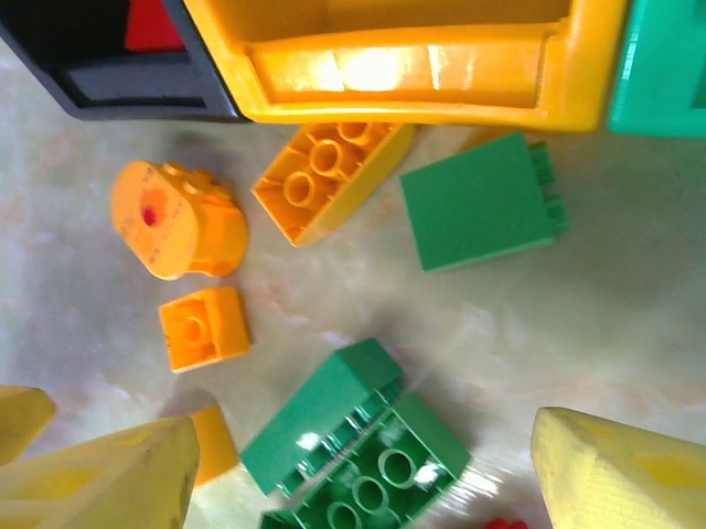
Between the spot at pixel <340, 131> and the bins located at <408, 68>, the lens is nearest to the bins located at <408, 68>.
